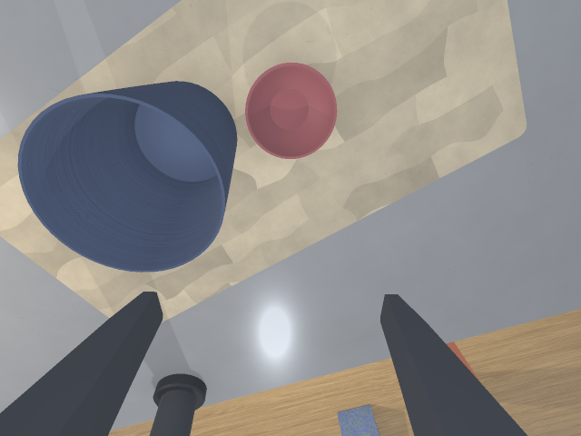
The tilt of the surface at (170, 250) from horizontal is 89°.
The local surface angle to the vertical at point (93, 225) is 2°.
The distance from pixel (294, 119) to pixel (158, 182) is 16.4 cm.
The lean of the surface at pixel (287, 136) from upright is 50°.
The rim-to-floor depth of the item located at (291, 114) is 2.8 cm.
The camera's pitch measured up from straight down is 29°.
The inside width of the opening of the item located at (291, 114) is 8.7 cm.
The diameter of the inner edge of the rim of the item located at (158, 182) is 11.7 cm.
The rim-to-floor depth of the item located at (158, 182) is 15.8 cm.
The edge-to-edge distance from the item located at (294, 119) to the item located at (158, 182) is 1.5 cm.
